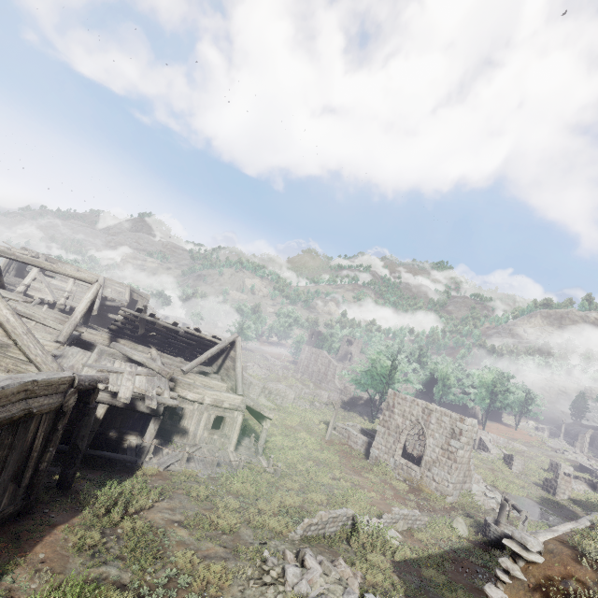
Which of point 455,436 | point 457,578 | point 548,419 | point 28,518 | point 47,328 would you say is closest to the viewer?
point 28,518

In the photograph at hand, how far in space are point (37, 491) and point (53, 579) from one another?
2675mm

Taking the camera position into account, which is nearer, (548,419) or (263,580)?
(263,580)

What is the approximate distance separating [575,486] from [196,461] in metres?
34.1

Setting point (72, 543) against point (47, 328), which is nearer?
point (72, 543)

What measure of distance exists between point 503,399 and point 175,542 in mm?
53055

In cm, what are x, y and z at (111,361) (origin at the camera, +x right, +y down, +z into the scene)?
(-888, 295, 1418)

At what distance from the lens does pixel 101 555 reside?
22.1ft

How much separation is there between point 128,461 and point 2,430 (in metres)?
8.39

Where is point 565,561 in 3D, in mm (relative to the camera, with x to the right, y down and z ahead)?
(4485, 4407, 5027)

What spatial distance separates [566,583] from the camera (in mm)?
4746

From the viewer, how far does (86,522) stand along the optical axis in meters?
7.69

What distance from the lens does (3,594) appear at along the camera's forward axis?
520 centimetres

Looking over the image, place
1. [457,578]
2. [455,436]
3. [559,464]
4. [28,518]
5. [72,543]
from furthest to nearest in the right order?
[559,464]
[455,436]
[457,578]
[28,518]
[72,543]

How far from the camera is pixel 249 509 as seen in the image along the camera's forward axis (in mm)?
11188

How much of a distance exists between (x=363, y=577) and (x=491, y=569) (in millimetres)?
6144

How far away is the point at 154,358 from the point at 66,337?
19.3 feet

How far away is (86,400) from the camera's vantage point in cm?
931

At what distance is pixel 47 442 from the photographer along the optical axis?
7.30 metres

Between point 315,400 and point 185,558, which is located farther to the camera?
point 315,400

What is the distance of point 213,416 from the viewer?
16703mm

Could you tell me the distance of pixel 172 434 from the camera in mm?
15711

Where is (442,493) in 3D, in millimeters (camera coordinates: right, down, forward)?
(9032, 12268, 18828)
